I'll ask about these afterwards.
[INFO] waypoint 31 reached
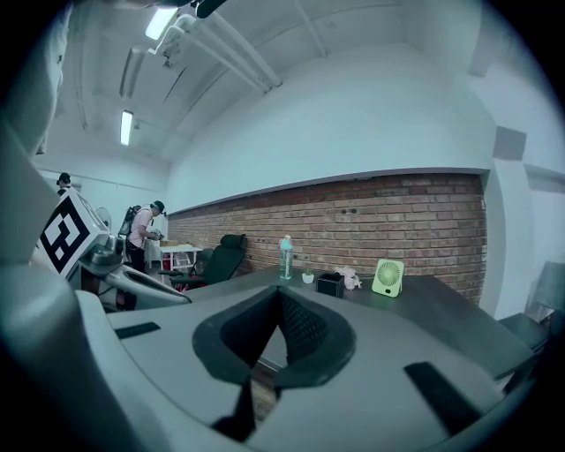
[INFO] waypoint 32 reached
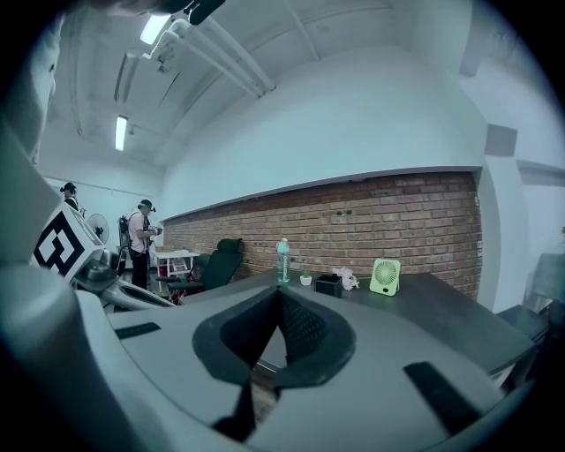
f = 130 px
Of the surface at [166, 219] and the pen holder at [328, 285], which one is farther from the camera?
surface at [166, 219]
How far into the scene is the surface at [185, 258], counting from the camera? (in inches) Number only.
68.4
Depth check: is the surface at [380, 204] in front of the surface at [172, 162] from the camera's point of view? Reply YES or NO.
YES.
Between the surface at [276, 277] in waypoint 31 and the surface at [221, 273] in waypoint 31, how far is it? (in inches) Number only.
23.5
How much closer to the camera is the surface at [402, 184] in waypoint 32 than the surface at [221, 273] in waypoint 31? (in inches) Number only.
15.3
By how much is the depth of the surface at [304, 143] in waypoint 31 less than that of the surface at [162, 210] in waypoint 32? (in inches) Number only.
77.5
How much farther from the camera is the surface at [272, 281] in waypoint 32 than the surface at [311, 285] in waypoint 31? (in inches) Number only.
4.3
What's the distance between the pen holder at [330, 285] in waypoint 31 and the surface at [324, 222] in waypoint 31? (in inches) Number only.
24.4
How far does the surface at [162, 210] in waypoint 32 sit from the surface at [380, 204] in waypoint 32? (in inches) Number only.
178.0
